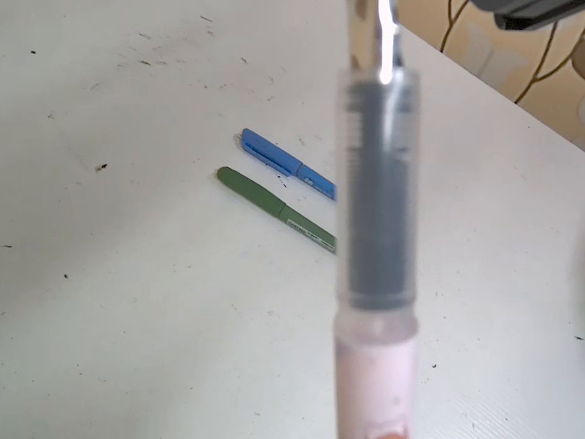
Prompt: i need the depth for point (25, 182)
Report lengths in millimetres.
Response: The estimated depth of point (25, 182) from the camera is 327 mm.

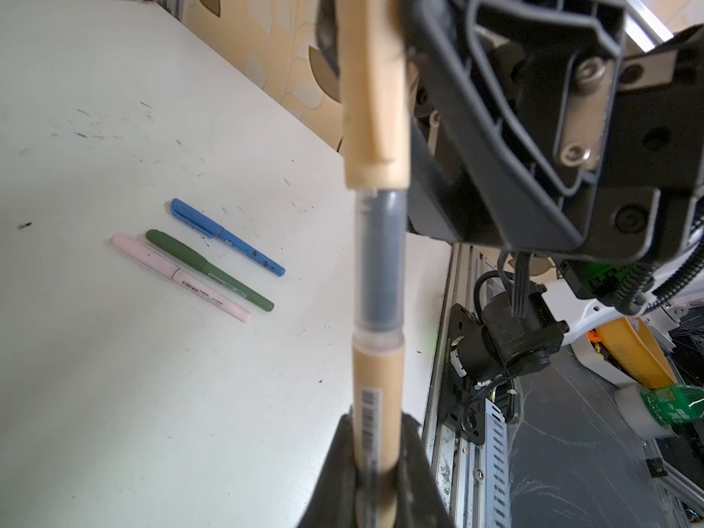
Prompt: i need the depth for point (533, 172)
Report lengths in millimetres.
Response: The estimated depth of point (533, 172) from the camera is 69 mm.

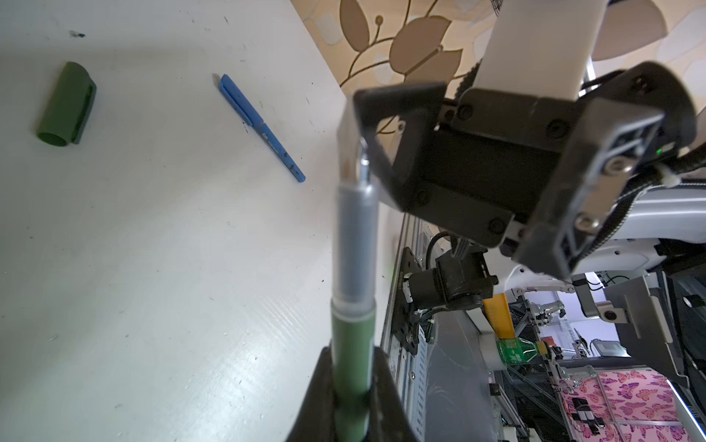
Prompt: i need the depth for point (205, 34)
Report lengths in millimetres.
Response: The estimated depth of point (205, 34) from the camera is 283 mm.

